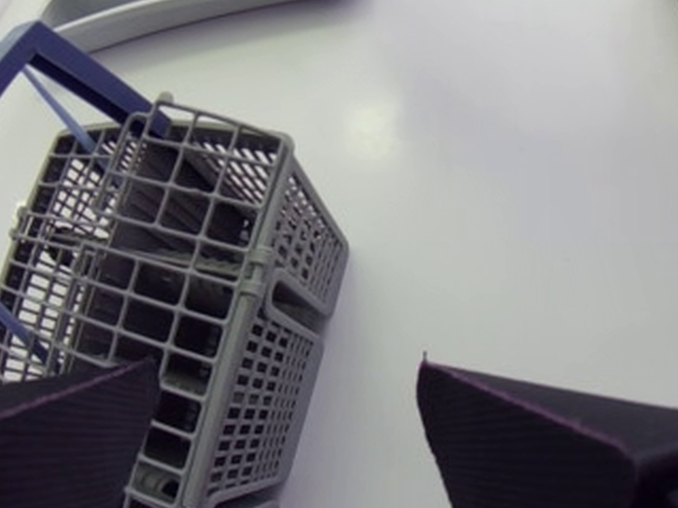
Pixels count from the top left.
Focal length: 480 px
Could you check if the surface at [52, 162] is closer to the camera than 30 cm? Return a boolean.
True
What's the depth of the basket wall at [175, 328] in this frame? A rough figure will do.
Approx. 17 cm.
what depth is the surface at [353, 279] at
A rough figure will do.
Approx. 29 cm.
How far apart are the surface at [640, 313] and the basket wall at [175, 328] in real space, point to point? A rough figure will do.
Approx. 25 cm.
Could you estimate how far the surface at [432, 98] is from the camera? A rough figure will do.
Approx. 32 cm.
